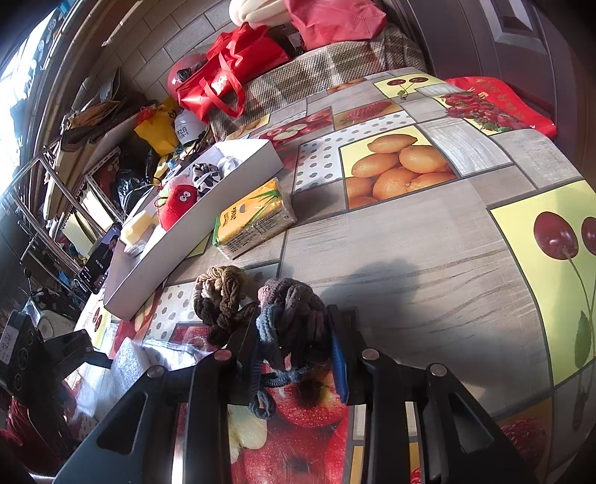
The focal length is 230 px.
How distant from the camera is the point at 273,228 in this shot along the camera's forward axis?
0.194 meters

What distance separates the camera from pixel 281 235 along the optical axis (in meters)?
0.196

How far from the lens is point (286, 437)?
0.090 metres

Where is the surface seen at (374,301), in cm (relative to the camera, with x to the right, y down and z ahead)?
(4.4, 2.7, 12.1)

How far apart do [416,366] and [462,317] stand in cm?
3.4

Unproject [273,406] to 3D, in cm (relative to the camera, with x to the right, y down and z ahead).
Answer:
(-1.1, 8.1, 10.1)

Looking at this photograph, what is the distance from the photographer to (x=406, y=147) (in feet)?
0.632

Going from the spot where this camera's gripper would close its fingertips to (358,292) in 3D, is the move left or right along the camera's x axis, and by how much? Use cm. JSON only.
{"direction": "right", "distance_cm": 3.6}

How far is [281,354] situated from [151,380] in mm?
57

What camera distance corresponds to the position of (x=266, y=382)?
101 millimetres

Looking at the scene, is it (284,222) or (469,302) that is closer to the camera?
(469,302)

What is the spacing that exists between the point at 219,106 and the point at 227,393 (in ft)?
2.597

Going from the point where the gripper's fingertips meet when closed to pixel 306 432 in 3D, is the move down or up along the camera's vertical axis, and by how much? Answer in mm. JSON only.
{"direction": "down", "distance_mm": 53}

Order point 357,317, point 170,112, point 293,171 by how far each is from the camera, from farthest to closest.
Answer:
point 170,112 → point 293,171 → point 357,317

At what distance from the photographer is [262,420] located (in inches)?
4.01

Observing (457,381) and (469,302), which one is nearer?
(457,381)

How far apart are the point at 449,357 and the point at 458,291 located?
1.40 inches

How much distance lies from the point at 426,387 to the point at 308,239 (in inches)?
5.37

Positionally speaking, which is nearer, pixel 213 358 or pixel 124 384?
pixel 213 358

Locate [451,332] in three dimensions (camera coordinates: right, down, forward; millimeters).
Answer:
(75, 39, 87)

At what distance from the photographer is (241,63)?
50.2cm

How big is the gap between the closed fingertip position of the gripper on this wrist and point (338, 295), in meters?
0.028

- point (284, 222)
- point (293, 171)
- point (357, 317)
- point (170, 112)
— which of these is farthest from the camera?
point (170, 112)

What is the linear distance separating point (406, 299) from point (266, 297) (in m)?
0.074

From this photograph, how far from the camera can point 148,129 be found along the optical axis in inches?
29.72

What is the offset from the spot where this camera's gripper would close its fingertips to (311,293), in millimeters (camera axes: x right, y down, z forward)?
(7, -16, -17)

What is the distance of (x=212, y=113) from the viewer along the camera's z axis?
0.668 m
